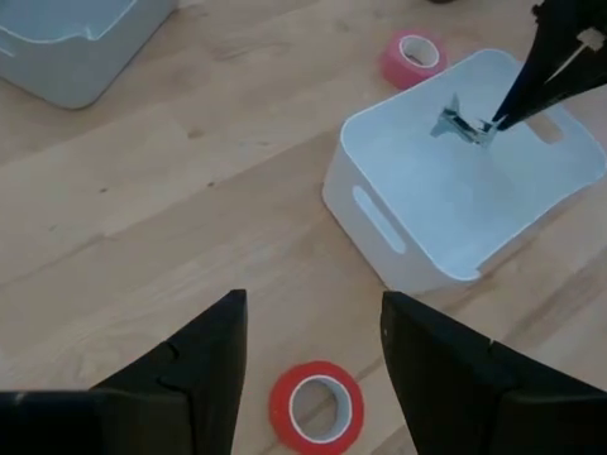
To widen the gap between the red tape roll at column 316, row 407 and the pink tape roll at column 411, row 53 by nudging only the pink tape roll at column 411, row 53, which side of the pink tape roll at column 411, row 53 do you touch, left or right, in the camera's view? left
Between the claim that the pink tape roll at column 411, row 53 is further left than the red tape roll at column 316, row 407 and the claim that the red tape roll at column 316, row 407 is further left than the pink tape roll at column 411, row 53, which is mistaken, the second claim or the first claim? the first claim
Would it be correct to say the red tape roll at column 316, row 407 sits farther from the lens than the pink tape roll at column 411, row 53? no
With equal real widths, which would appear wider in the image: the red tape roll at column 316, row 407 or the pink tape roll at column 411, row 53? the red tape roll
